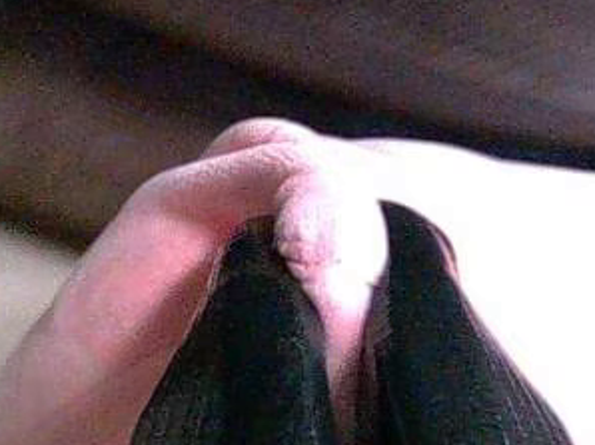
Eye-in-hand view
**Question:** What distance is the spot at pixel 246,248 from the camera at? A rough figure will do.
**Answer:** The camera is 8 centimeters from the spot at pixel 246,248.

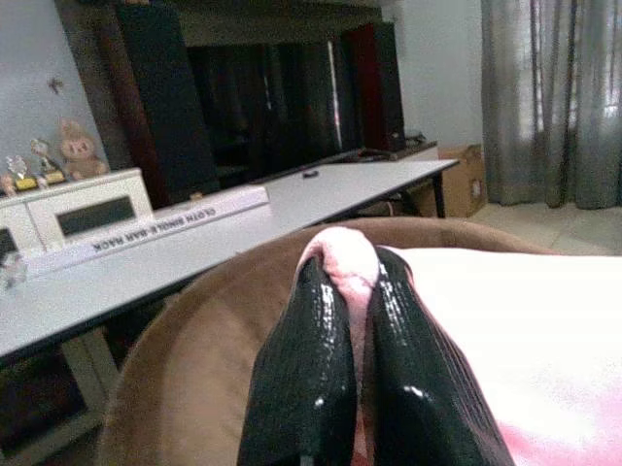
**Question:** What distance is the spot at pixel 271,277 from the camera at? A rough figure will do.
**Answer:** The camera is 73 centimeters from the spot at pixel 271,277.

